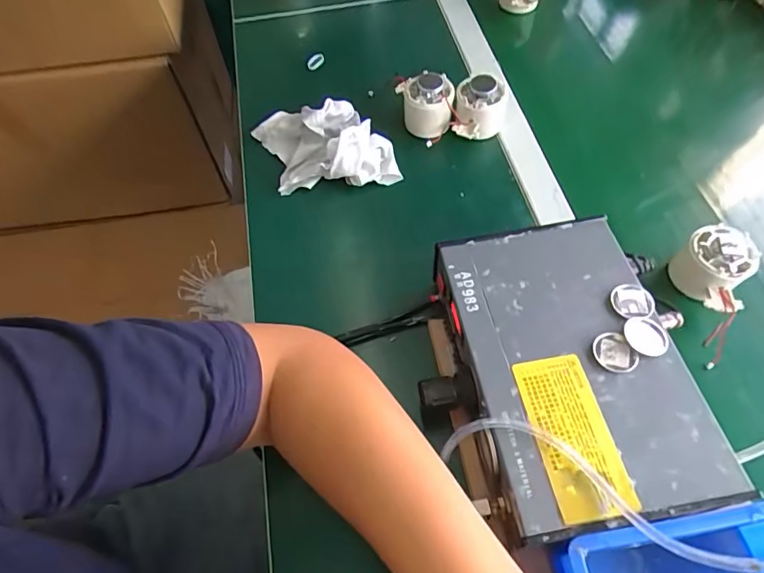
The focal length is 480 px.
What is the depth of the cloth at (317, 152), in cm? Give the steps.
Edge pixels: (256, 140), (389, 140)
True size ≈ 15.1 cm
Apparent size = 389 - 256 = 133 px
Distance = focal length · true size / apparent size = 480 · 15.1 / 133 = 54.5 cm
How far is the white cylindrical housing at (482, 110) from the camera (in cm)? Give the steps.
Edge pixels: (479, 73), (479, 140)
True size ≈ 7.6 cm
Apparent size = 140 - 73 = 67 px
Distance = focal length · true size / apparent size = 480 · 7.6 / 67 = 54.4 cm
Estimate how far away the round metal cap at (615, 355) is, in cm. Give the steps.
Edge pixels: (592, 354), (638, 354)
True size ≈ 3.4 cm
Apparent size = 638 - 592 = 46 px
Distance = focal length · true size / apparent size = 480 · 3.4 / 46 = 35.5 cm
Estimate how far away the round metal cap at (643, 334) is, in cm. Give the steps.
Edge pixels: (624, 336), (668, 337)
True size ≈ 3.3 cm
Apparent size = √((668 - 624)² + (337 - 336)²) = 44 px
Distance = focal length · true size / apparent size = 480 · 3.3 / 44 = 36.0 cm
